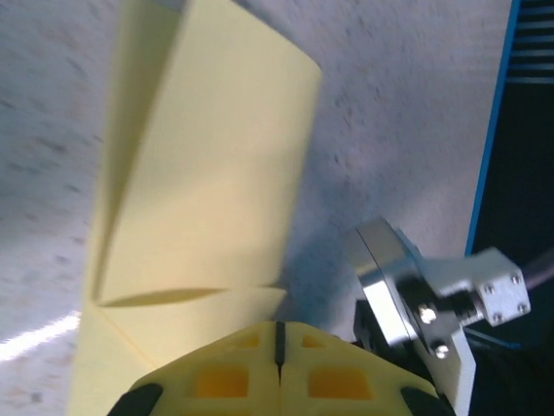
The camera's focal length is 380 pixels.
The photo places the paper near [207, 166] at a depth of 14.0 cm.
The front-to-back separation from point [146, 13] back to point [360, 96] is 11.1 cm.
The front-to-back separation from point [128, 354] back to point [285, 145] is 3.5 cm.
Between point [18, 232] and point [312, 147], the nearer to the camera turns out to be point [18, 232].
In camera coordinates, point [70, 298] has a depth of 11.6 cm.
